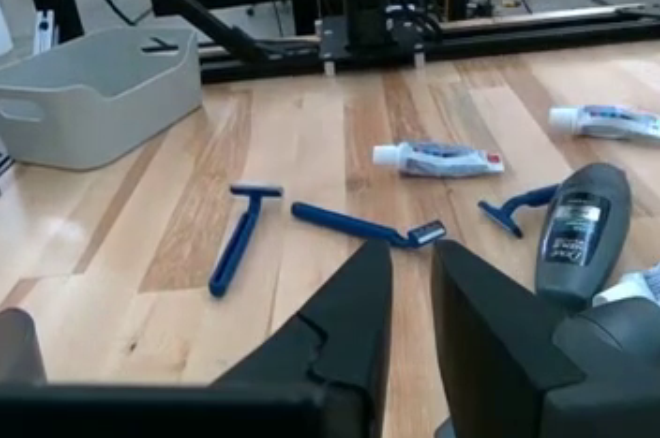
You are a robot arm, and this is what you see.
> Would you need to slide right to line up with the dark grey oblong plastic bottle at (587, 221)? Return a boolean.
True
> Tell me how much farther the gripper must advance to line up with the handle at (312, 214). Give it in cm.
Approx. 29.9 cm.
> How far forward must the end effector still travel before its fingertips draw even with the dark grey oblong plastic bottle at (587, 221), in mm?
Approx. 207 mm.
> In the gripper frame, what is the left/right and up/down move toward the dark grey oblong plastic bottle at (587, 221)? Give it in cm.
Right: 11.8 cm; down: 9.4 cm.
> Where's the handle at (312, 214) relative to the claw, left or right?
Left.
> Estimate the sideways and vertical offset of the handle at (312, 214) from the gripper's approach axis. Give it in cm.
Left: 4.1 cm; down: 13.4 cm.
